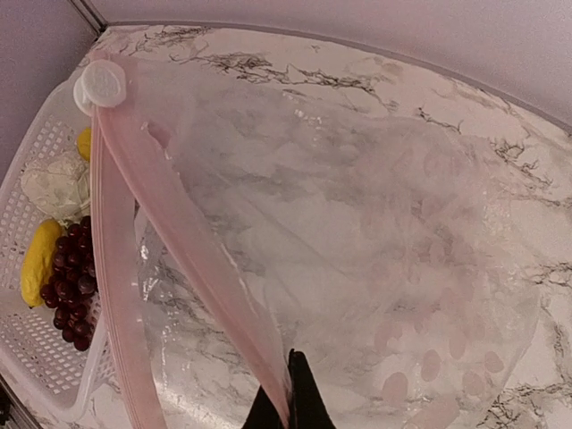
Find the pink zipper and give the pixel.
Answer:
[174, 228]

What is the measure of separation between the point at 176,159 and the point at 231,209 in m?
0.10

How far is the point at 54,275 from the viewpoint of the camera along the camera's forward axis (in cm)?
31.1

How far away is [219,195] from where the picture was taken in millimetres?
346

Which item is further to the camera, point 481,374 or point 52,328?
point 52,328

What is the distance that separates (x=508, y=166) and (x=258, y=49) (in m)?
0.37

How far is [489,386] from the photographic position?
231mm

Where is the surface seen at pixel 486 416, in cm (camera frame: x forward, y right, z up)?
(22.1, 21.8, -21.3)

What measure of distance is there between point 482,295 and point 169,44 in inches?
22.69

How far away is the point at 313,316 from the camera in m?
0.29

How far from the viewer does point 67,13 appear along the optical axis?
18.63 inches

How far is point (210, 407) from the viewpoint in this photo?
276 millimetres

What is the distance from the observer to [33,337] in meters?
0.28

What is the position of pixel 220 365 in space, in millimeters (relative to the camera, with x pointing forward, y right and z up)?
(289, -60, -160)

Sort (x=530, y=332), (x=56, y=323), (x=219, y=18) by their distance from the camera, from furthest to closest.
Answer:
(x=219, y=18) → (x=56, y=323) → (x=530, y=332)

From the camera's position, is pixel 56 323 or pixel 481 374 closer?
pixel 481 374

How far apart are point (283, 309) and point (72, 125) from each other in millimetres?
373

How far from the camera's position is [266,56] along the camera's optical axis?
1.308 ft
